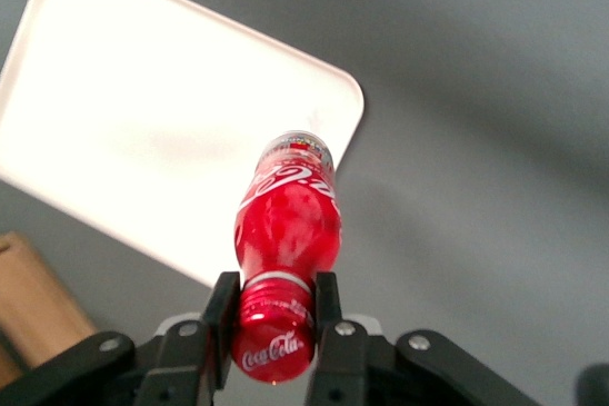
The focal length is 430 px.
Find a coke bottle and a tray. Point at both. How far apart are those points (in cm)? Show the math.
Coke bottle: at (288, 221), depth ≈ 16.4 cm
Tray: at (150, 116), depth ≈ 46.6 cm
Offset across the image ≈ 17.0 cm
Depth offset = 46.6 - 16.4 = 30.2 cm
Total distance = √(offset across the image² + depth offset²) = √(17.0² + 30.2²) = 34.7 cm
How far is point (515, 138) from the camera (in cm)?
43.6
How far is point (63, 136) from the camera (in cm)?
47.6
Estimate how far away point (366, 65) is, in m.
0.443
